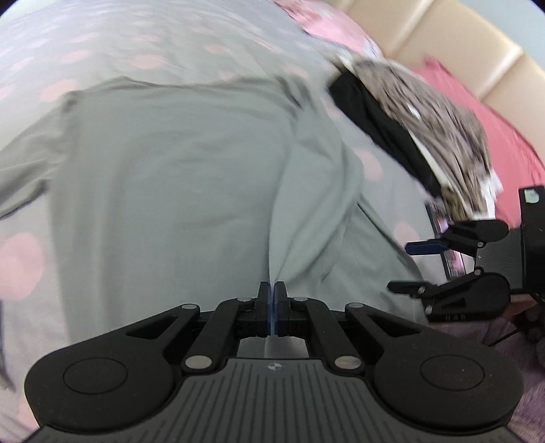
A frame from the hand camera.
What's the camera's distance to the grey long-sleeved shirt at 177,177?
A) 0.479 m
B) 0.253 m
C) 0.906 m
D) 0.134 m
B)
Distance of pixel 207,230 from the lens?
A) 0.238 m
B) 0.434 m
A)
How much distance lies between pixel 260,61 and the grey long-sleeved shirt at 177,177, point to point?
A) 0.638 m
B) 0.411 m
B)
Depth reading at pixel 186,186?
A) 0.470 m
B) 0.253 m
B)
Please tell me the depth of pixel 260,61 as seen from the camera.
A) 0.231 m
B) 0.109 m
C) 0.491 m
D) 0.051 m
C)
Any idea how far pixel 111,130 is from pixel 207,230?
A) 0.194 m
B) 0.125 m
A)
